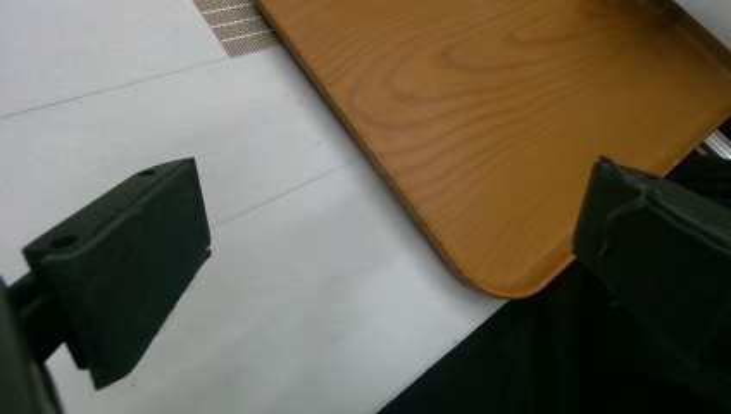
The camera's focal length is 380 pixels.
1. Give the depth of the surface at (66, 21) relative to the camera. Tell me briefly.
It's roughly 19.7cm from the lens.
2. Give the depth of the surface at (447, 376) relative to the camera. Tell me briefly.
It's roughly 16.9cm from the lens.
3. Give the depth of the surface at (28, 154) relative to the camera. Tell me briefly.
It's roughly 16.3cm from the lens.
4. Give the depth of the surface at (514, 190) relative to the camera. Tell me briefly.
It's roughly 22.3cm from the lens.
5. Give the depth of the surface at (554, 326) relative to the camera. Tell me briefly.
It's roughly 19.2cm from the lens.
6. Give the depth of the surface at (352, 30) relative to the camera. Tell me briefly.
It's roughly 24.7cm from the lens.
7. How far off is the surface at (171, 180) from whoever took this picture? Tell me briefly.
Its depth is about 7.4cm.
